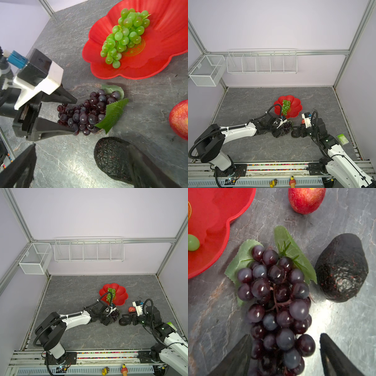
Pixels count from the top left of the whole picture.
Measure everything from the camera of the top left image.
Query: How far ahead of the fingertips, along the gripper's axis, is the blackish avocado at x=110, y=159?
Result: 35 mm or so.
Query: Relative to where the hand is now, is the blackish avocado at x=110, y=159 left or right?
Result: My answer: right.
